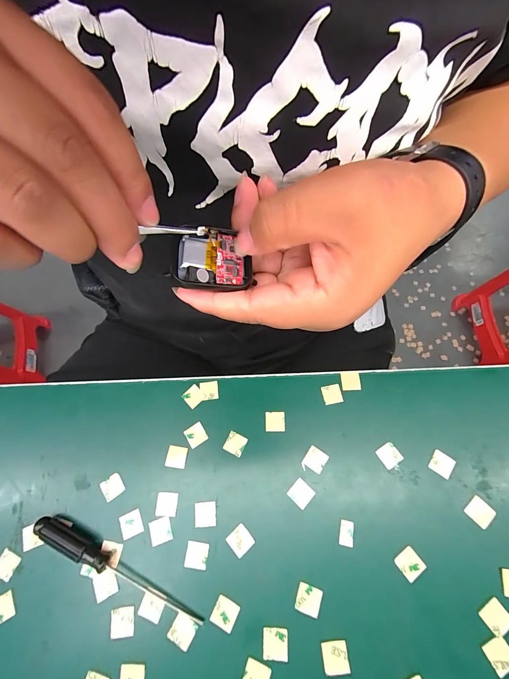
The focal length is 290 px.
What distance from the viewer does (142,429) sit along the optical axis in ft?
0.784

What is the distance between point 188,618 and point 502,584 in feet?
0.686

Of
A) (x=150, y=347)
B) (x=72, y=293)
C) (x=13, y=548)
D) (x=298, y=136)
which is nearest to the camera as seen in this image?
(x=298, y=136)

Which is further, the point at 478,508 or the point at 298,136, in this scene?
the point at 478,508

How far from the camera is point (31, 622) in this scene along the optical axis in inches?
7.65

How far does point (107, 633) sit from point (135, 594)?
26 millimetres

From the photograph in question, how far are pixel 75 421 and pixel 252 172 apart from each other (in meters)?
0.238

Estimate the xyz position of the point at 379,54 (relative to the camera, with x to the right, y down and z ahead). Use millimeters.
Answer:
(58, -133, 134)

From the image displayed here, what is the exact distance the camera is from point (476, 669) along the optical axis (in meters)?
0.176

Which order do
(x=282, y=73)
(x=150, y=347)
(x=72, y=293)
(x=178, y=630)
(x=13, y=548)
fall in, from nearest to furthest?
(x=282, y=73) < (x=178, y=630) < (x=13, y=548) < (x=150, y=347) < (x=72, y=293)

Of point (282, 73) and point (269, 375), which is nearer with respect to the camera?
point (282, 73)

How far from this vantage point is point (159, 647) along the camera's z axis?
185mm

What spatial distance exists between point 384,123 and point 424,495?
24.6 centimetres

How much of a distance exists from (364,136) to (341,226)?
82 mm

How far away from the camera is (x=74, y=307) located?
1.176m

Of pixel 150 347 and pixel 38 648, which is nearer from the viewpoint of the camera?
pixel 38 648

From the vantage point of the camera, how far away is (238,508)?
21.3 cm

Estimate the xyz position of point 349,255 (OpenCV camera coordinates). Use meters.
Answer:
(0.044, -0.039, 0.132)

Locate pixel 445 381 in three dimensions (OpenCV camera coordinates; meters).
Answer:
(0.158, 0.035, 0.238)

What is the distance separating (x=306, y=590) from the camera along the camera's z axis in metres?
0.194

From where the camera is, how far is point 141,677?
0.594 ft

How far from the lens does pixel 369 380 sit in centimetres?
24.2

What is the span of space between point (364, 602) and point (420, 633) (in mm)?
37
